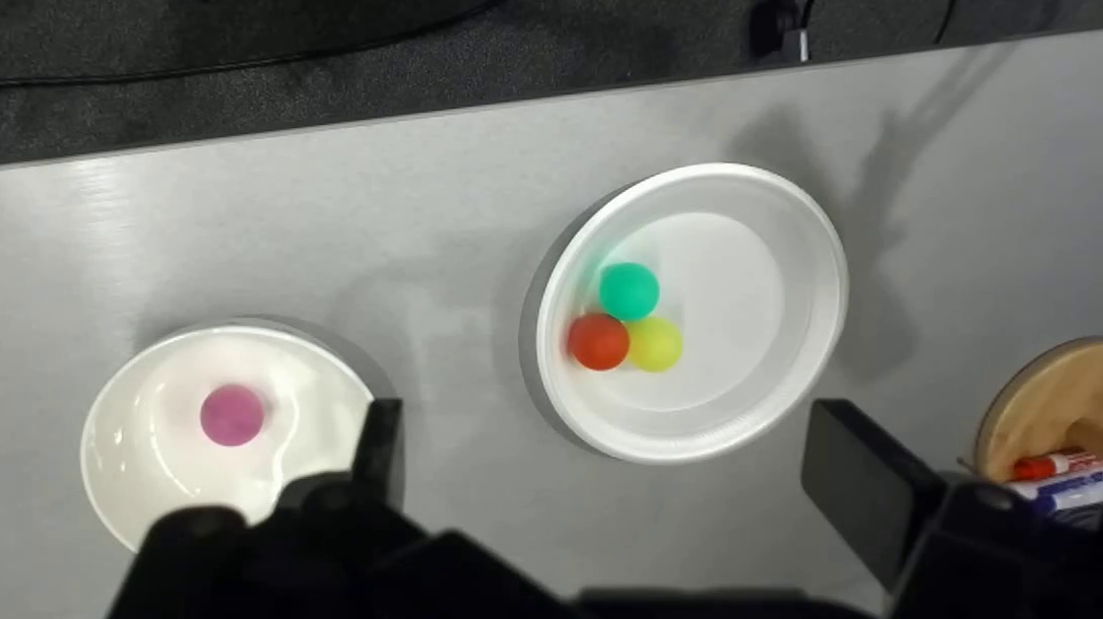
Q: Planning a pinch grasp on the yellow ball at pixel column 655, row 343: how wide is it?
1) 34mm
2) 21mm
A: 1
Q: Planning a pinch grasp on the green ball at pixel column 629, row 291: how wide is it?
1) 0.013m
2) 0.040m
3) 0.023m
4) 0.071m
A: 2
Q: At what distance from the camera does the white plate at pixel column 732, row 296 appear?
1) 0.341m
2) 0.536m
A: 2
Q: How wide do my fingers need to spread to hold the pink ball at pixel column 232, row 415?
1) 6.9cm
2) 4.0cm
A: 2
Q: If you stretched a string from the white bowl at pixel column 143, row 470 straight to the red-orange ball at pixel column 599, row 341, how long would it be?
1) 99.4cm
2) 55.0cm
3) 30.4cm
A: 3
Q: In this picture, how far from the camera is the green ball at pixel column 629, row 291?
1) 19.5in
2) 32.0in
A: 1
